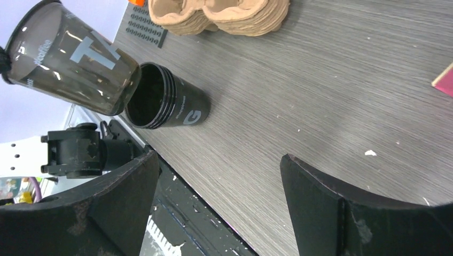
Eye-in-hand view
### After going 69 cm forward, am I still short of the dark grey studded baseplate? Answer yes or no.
No.

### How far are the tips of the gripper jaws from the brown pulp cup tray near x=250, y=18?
Roughly 18.6 cm.

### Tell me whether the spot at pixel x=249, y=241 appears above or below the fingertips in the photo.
Below.

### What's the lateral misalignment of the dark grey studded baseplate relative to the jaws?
Left 16.8 cm.

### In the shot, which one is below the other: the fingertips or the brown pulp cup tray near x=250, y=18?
The fingertips.

